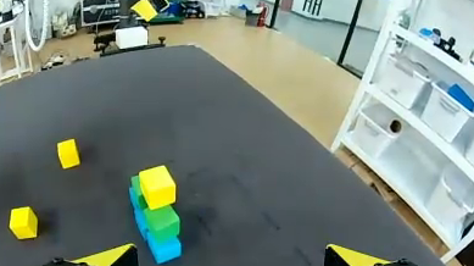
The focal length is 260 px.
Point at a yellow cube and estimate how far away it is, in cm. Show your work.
Position in the image: (157, 186)
Edge pixels: (152, 169), (164, 205)
Apparent size = √((164 − 152)² + (205 − 169)²) = 38 px
Real size ≈ 3.9 cm
Depth = focal length × real size ÷ apparent size = 260 × 3.9 ÷ 38 = 26.7 cm
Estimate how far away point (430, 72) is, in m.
1.27
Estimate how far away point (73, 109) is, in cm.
45.3
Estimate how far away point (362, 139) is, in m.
1.55
